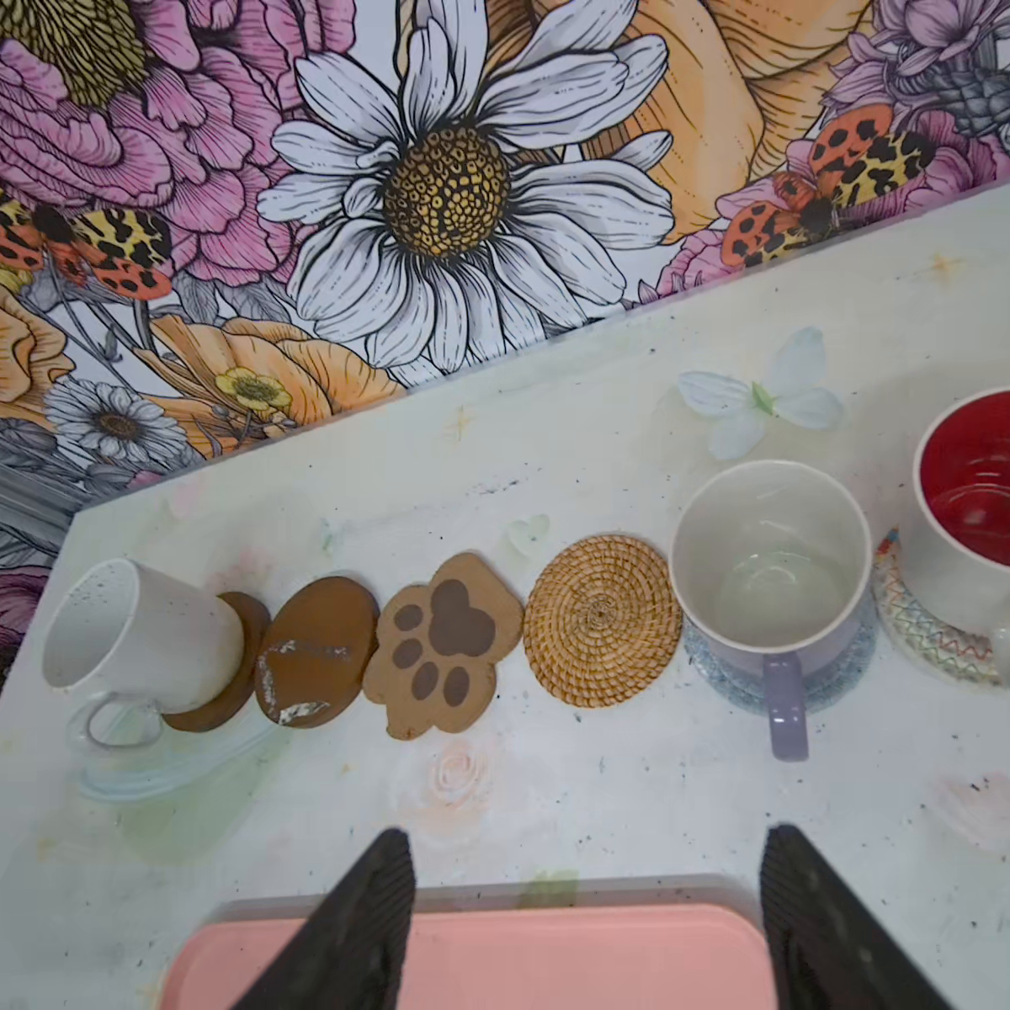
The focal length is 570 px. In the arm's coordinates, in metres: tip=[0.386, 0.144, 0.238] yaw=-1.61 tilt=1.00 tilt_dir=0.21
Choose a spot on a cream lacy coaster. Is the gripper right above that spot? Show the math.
Cream lacy coaster: pixel (923, 634)
Spot straight below the gripper: (748, 855)
Offset right in the picture: about 0.101 m
Offset up in the picture: about 0.093 m
Picture right, in the arm's axes = (cos(yaw), sin(yaw)) = (cos(-1.61), sin(-1.61)) = (-0.039, -0.999)
Picture up, in the arm's axes = (-sin(yaw), cos(yaw)) = (0.999, -0.039)
Move = offset right * picture right + offset up * picture up = 0.101 * (-0.039, -0.999) + 0.093 * (0.999, -0.039) = (0.089, -0.105) m
Goal = tip + move = (0.386, 0.144) + (0.089, -0.105) = (0.475, 0.039) m
Length of the move = sqrt(0.089^2 + (-0.105)^2) = 0.138 m
Lined up (within 0.02 m)? 0.138 >= 0.02, so no
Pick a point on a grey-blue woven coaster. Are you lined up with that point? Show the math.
Grey-blue woven coaster: pixel (835, 683)
Spot straight below the gripper: (748, 855)
Offset right in the picture: about 0.055 m
Offset up in the picture: about 0.074 m
Picture right, in the arm's axes = (cos(yaw), sin(yaw)) = (cos(-1.61), sin(-1.61)) = (-0.039, -0.999)
Picture up, in the arm's axes = (-sin(yaw), cos(yaw)) = (0.999, -0.039)
Move = offset right * picture right + offset up * picture up = 0.055 * (-0.039, -0.999) + 0.074 * (0.999, -0.039) = (0.072, -0.058) m
Goal = tip + move = (0.386, 0.144) + (0.072, -0.058) = (0.458, 0.086) m
Length of the move = sqrt(0.072^2 + (-0.058)^2) = 0.092 m
Lined up (within 0.02 m)? 0.092 >= 0.02, so no
